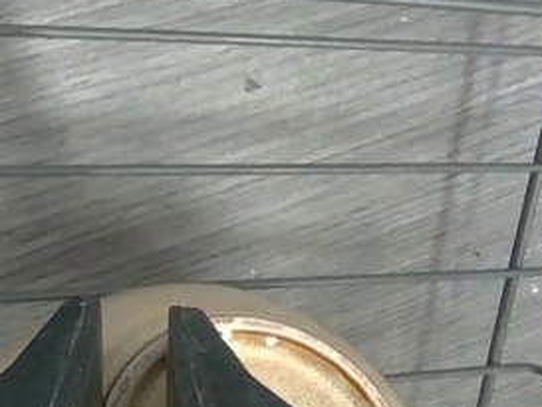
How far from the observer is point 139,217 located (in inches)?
8.66

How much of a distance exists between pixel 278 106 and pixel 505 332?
104 mm

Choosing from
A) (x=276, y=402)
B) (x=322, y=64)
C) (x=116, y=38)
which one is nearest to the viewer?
(x=276, y=402)

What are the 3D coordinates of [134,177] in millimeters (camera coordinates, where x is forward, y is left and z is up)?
(216, 35, 7)

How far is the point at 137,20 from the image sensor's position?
0.205 m

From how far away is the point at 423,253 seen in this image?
26.2cm

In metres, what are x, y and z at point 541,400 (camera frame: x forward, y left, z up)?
(0.301, -0.088, -0.066)

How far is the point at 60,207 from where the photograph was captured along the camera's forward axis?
21.0cm

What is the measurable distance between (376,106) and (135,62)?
69 millimetres

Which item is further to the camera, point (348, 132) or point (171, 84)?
point (348, 132)

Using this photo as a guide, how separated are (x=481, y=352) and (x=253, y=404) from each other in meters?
0.202

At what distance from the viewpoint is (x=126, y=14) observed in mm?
203

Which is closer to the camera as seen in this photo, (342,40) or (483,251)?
(342,40)

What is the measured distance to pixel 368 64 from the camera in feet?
0.769

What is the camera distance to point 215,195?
0.227 meters

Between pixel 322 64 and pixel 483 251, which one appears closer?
pixel 322 64

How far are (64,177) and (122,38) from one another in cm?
3.7

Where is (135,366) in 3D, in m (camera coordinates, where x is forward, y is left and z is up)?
(0.144, 0.023, -0.028)

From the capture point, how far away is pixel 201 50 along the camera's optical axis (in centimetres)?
21.4

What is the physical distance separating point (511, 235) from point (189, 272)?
4.08 inches

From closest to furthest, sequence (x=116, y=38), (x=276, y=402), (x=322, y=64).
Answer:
(x=276, y=402) < (x=116, y=38) < (x=322, y=64)

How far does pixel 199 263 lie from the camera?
0.231 m
